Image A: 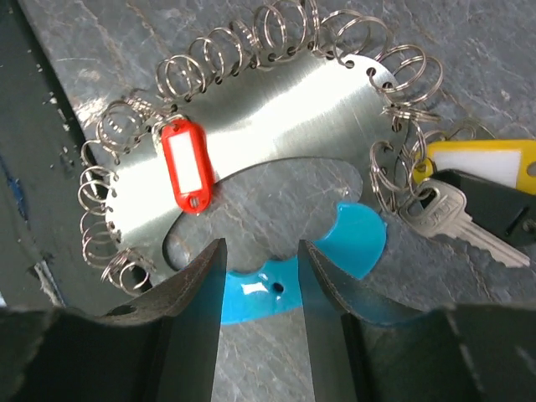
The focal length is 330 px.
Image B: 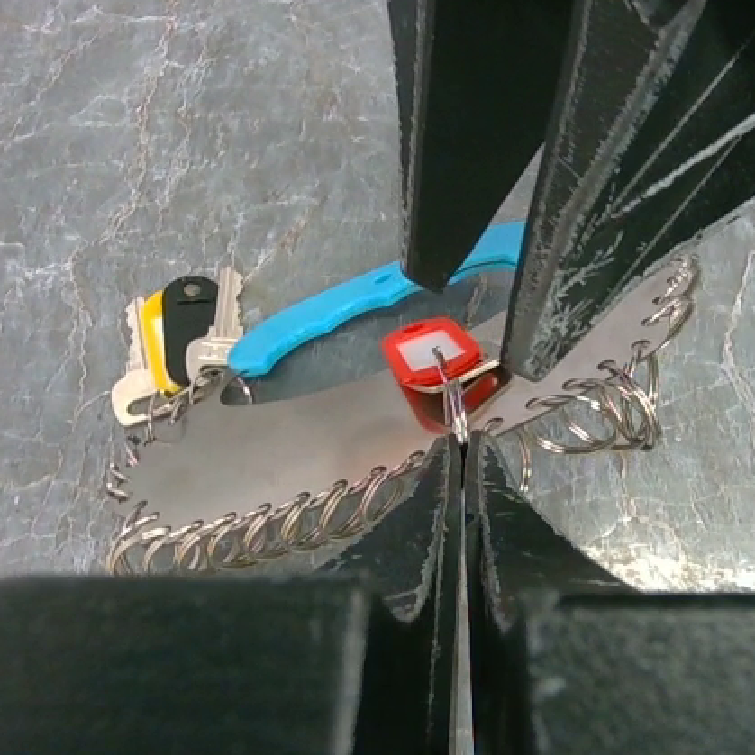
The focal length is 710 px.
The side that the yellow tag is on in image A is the right.
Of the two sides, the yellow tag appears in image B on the left.
